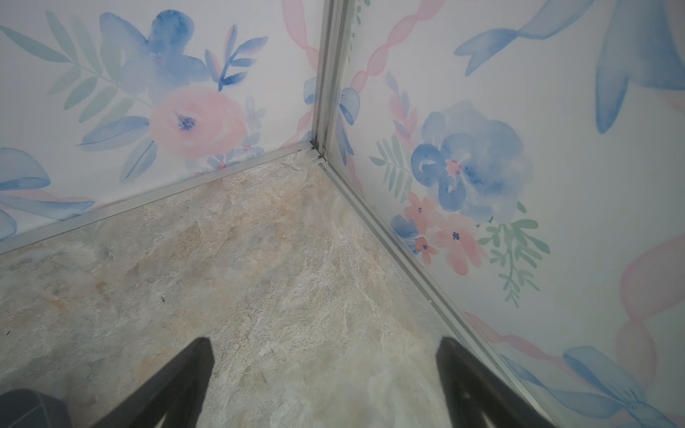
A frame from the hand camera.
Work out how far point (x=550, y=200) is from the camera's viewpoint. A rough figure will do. approximately 0.25 m
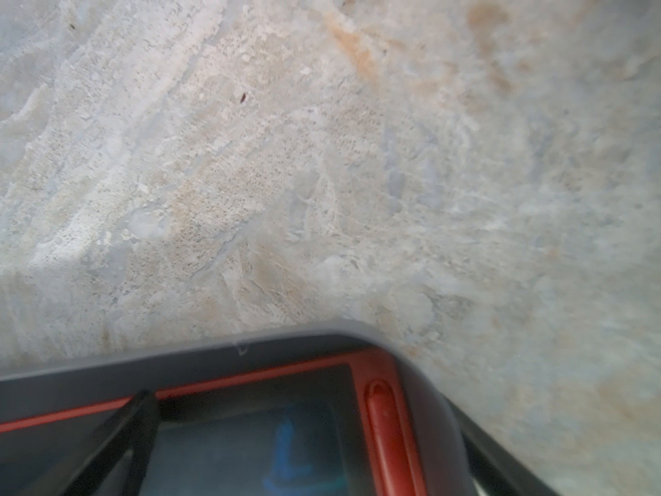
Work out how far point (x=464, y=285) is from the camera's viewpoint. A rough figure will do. approximately 0.11 m
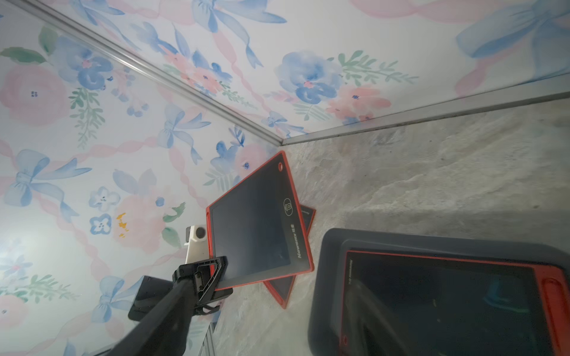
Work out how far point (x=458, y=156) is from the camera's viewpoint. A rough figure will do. approximately 0.25 m
